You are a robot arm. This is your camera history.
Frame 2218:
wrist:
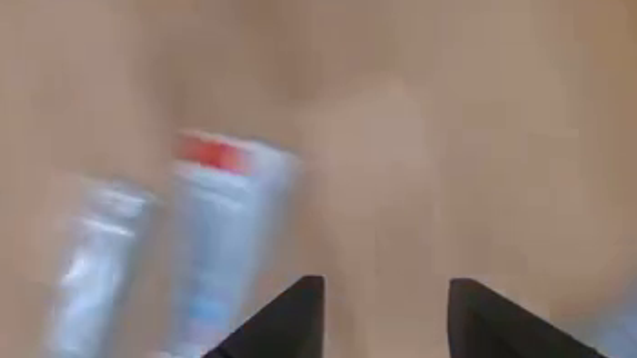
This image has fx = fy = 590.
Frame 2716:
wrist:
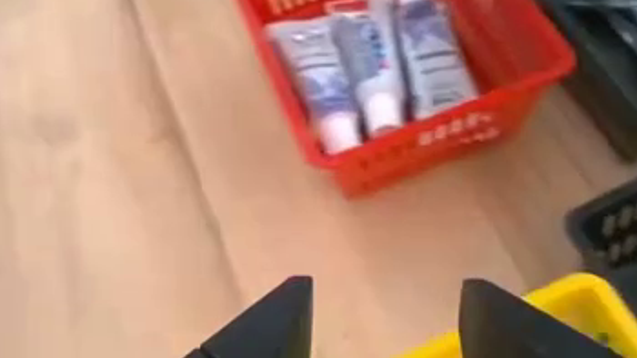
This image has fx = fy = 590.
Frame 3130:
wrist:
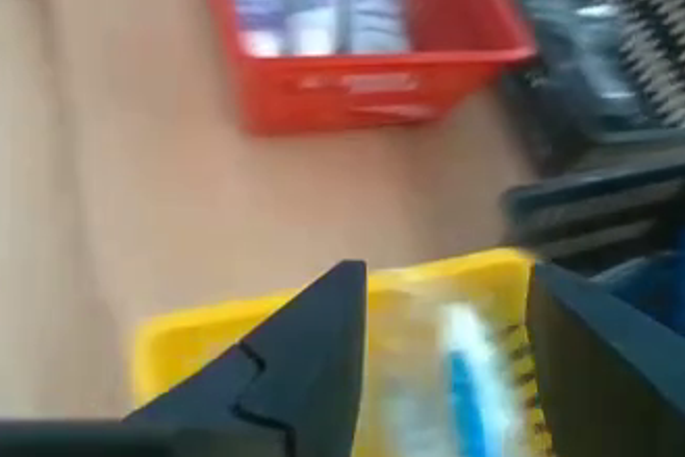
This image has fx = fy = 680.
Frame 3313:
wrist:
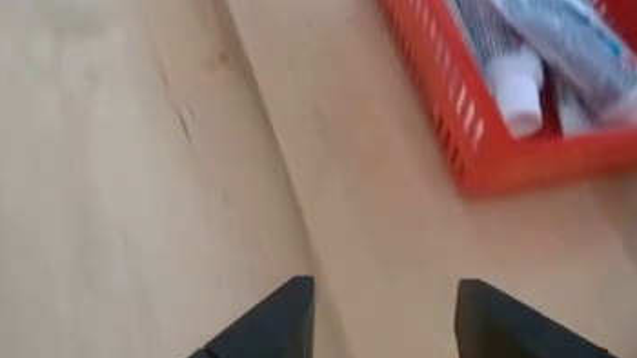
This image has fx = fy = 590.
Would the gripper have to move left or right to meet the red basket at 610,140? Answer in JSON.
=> {"answer": "right"}
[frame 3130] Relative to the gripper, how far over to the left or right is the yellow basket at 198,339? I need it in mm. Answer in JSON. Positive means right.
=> {"right_mm": -58}
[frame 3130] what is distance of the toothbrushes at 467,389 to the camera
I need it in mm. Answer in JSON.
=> {"answer_mm": 175}
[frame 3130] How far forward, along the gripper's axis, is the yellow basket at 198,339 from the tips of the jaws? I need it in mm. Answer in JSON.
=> {"answer_mm": 41}
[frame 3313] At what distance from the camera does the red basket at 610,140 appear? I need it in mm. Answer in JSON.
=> {"answer_mm": 178}
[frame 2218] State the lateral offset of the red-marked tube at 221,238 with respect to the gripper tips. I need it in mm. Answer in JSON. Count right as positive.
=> {"right_mm": -52}
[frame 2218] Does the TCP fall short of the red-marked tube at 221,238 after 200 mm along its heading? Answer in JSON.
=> {"answer": false}
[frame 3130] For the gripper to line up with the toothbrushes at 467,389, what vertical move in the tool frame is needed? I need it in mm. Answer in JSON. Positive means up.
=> {"up_mm": -59}
